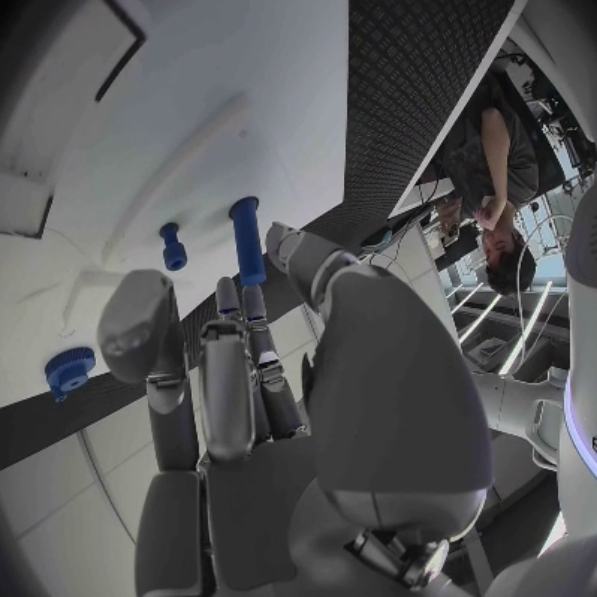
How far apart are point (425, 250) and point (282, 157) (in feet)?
4.46

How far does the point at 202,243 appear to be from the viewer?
0.14 meters

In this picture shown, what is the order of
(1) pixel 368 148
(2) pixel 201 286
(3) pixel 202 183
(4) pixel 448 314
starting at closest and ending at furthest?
(3) pixel 202 183, (1) pixel 368 148, (2) pixel 201 286, (4) pixel 448 314

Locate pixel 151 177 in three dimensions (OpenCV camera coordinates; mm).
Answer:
(-67, -45, 73)

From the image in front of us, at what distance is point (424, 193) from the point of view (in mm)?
481

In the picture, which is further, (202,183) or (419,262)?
(419,262)

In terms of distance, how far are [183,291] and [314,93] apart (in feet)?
0.59

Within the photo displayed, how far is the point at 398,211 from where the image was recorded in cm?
44.4

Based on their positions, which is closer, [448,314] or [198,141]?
[198,141]

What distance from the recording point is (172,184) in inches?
3.33

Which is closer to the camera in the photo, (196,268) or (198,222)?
(198,222)

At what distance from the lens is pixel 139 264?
0.369ft

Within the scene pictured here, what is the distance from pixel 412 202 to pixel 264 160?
1.564 ft

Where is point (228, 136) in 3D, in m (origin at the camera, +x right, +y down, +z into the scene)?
(-0.034, -0.062, 0.083)

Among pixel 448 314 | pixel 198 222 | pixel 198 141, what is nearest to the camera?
pixel 198 141

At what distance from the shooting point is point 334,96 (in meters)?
0.09

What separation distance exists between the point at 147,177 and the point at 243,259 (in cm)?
6.3

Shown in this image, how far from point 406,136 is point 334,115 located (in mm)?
109

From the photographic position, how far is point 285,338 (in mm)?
1477

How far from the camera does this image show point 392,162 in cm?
20.0

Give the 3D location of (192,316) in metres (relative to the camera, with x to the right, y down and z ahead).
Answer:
(-0.163, 0.020, 0.284)

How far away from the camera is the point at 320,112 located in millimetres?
98

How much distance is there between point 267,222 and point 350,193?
0.383ft
